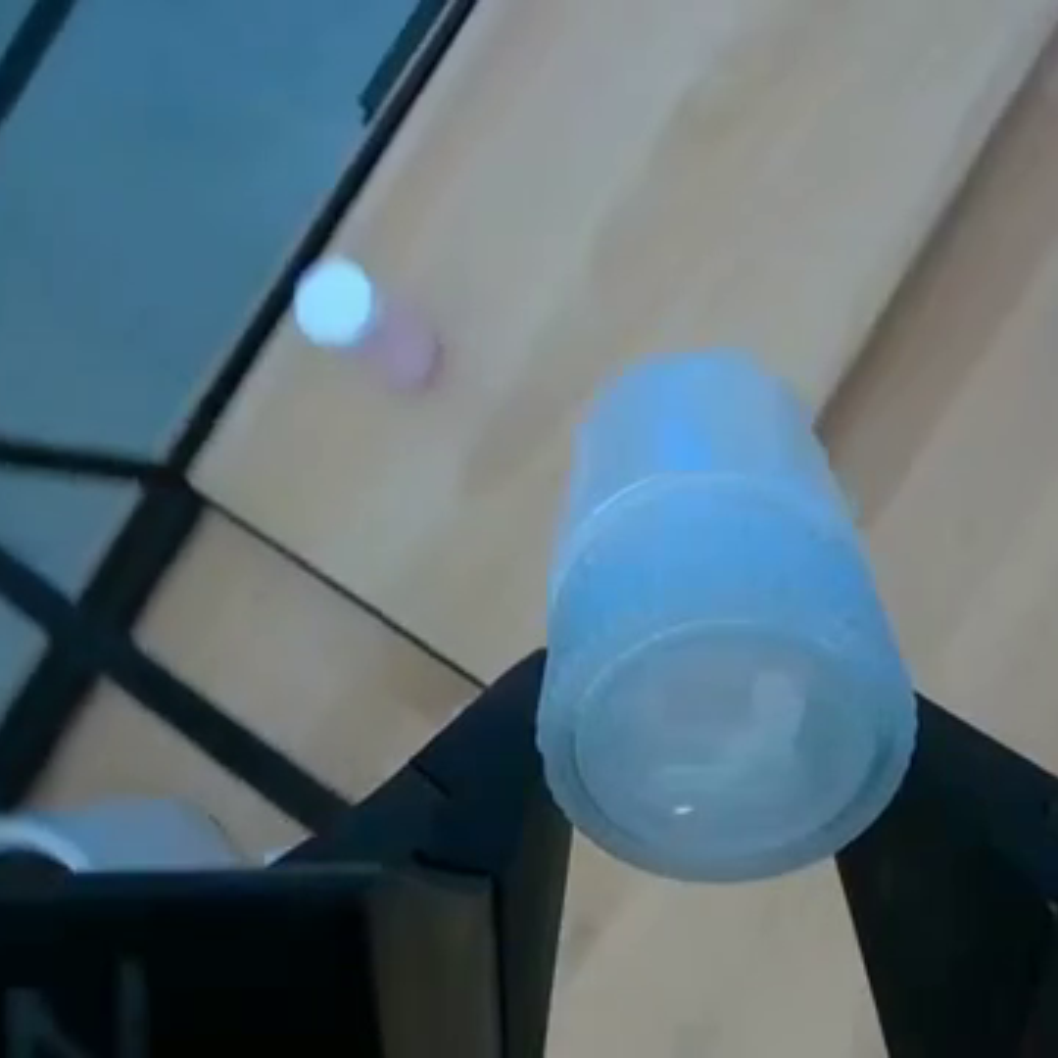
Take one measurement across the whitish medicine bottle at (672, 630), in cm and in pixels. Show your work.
True span ≈ 2.9 cm
Edge pixels: (544, 674), (867, 564)
Apparent span = sqrt((867 - 544)^2 + (674 - 564)^2) = 341 px
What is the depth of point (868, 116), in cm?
33.4
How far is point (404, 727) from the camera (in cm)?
39.2
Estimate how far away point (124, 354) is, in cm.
145.3
